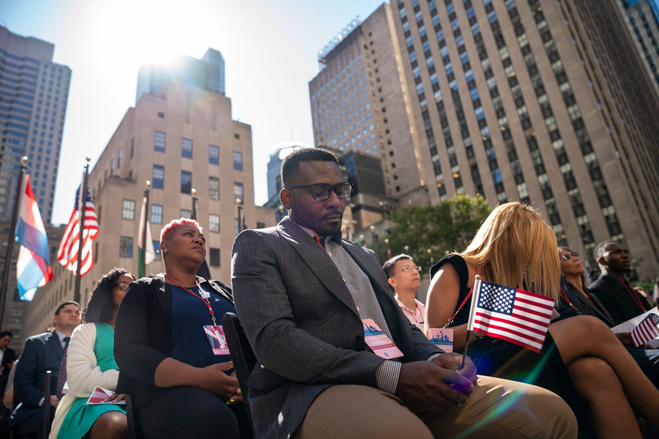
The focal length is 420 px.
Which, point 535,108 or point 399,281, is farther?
point 535,108

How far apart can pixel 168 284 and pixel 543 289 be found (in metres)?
3.11

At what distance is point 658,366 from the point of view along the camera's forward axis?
326 centimetres

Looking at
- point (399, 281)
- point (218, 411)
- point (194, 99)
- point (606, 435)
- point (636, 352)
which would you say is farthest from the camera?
point (194, 99)

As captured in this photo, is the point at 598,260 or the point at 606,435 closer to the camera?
the point at 606,435

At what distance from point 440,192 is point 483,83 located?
55.6ft

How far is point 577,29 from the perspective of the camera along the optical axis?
192ft

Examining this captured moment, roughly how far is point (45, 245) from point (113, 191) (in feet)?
87.2

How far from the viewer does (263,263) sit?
235 centimetres

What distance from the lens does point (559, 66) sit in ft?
179

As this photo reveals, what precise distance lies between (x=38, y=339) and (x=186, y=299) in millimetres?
3932

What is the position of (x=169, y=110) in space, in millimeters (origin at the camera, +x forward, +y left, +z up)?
(41500, 15579, 10645)

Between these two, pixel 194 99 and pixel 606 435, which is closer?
pixel 606 435

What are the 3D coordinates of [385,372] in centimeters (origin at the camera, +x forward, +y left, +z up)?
(196, -26, -71)

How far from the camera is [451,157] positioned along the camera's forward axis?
6456 cm

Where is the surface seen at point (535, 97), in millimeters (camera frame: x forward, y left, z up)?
(56219, -27280, 16092)

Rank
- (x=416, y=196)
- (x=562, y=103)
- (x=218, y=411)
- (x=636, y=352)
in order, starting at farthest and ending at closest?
1. (x=416, y=196)
2. (x=562, y=103)
3. (x=636, y=352)
4. (x=218, y=411)

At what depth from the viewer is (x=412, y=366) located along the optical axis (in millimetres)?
1926

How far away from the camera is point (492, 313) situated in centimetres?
233

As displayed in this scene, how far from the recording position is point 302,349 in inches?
78.7

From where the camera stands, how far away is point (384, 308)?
267cm

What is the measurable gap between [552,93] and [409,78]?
2514 cm

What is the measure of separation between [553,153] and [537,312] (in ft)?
191
